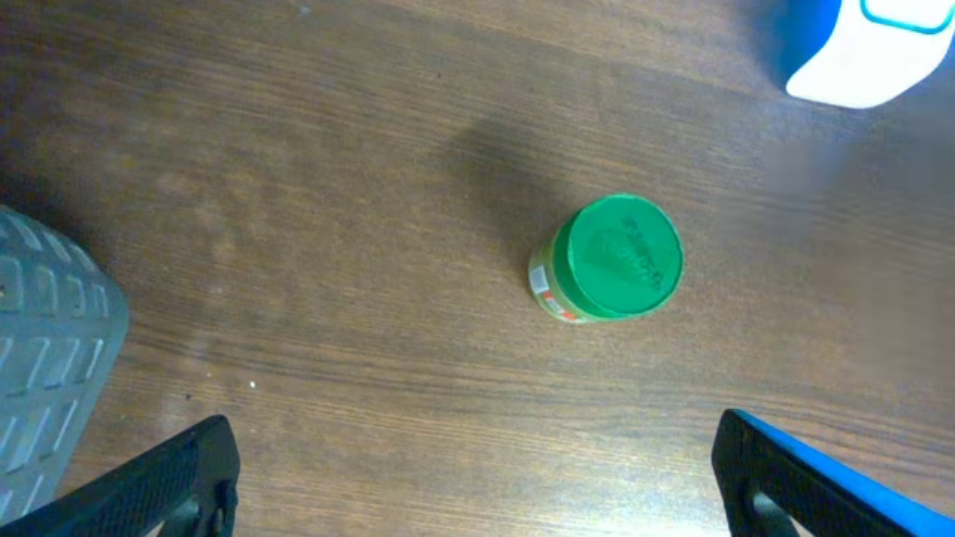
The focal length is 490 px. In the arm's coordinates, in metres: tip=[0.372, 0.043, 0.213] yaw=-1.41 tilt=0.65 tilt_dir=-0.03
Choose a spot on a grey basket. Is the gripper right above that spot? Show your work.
Grey basket: at (64, 311)
Where the gripper would land: (427, 383)
Gap right in the image: about -0.164 m
Gap up in the image: about 0.034 m
Image right, in the arm's axes = (cos(yaw), sin(yaw)) = (cos(-1.41), sin(-1.41)) = (0.160, -0.987)
Image up, in the arm's axes = (-sin(yaw), cos(yaw)) = (0.987, 0.160)
Move = gap right * image right + gap up * image up = -0.164 * (0.160, -0.987) + 0.034 * (0.987, 0.160) = (0.007, 0.167) m
New position = tip + move = (0.372, 0.043) + (0.007, 0.167) = (0.379, 0.210) m
Length of the move = sqrt(0.007^2 + 0.167^2) = 0.167 m
Lined up (within 0.02 m)? 0.167 >= 0.02, so no
